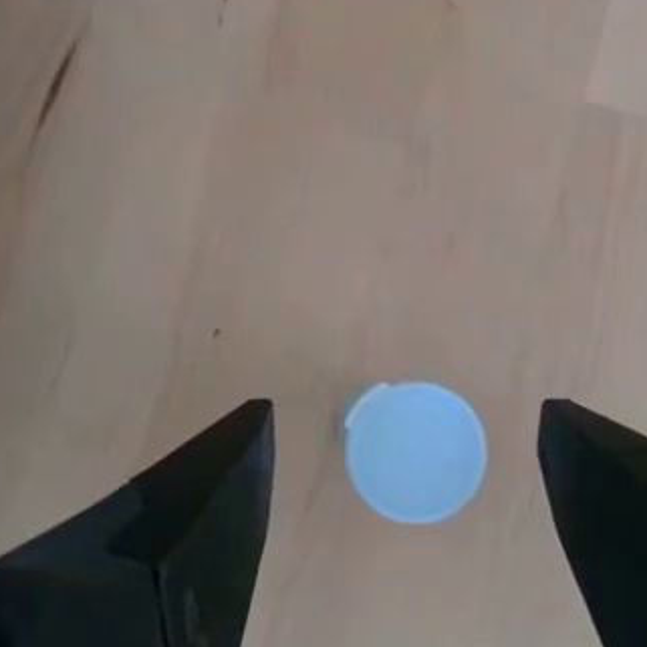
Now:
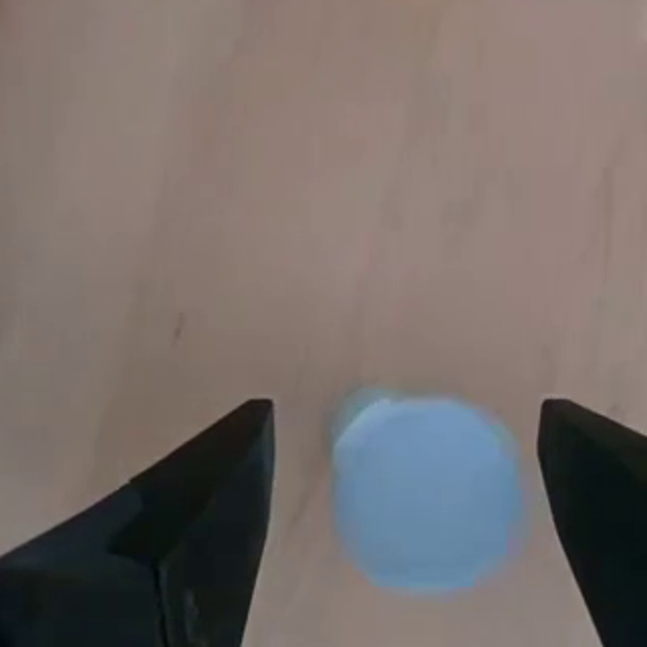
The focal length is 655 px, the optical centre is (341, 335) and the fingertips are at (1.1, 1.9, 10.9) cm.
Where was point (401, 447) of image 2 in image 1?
[396, 417]
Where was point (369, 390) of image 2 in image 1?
[371, 381]
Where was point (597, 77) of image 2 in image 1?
[550, 126]
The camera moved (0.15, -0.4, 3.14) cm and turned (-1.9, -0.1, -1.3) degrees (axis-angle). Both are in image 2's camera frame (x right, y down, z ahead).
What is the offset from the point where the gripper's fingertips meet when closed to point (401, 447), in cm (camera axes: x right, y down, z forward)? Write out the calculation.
Same point in image 1: (396, 417)
Lens distortion: small
Without the rotation = (396, 417) rotated by (1.9, 0.1, 1.3) degrees = (395, 396)
Disparity in y = 396 − 447 = -51 px
Pixels from centre = 396 − 335 = 61 px
Depth = (focal length × move down − pixels from centre × move ahead) / disparity = (655 × (-0.4) − 61 × 3.14) / (-51) = (-262 − 191.54) / (-51) = -453.54 / (-51) = 8.9 cm
Right of the camera = (x − centre x) × depth / focal length = (401 − 341) × 8.9 / 655 = 0.8 cm
Down from the camera = (y − centre y) × depth / focal length = (447 − 335) × 8.9 / 655 = 1.5 cm
From the fingertips = (right, down, depth) − fingertips = (0.8, 1.5, 8.9) − (1.1, 1.9, 10.9) = (-0.3, -0.4, -2.0) cm
Would the fingertips close on that exact spot? maybe
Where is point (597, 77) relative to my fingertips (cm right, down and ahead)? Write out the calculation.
Same point in image 1: (550, 126)
Lens distortion: small
Without the rotation = (550, 126) rotated by (1.9, 0.1, 1.3) degrees = (559, 107)
Disparity in x = 559 − 597 = -38 px
Pixels from centre = 559 − 341 = 218 px
Depth = (focal length × move right − pixels from centre × move ahead) / disparity = (655 × 0.15 − 218 × 3.14) / (-38) = (98.25 − 684.52) / (-38) = -586.27 / (-38) = 15.4 cm
Right of the camera = (x − centre x) × depth / focal length = (597 − 341) × 15.4 / 655 = 6.0 cm
Down from the camera = (y − centre y) × depth / focal length = (77 − 335) × 15.4 / 655 = -6.1 cm
From the fingertips = (right, down, depth) − fingertips = (6.0, -6.1, 15.4) − (1.1, 1.9, 10.9) = (4.9, -8.0, 4.5) cm
Would the fingertips close on that exact spot? no
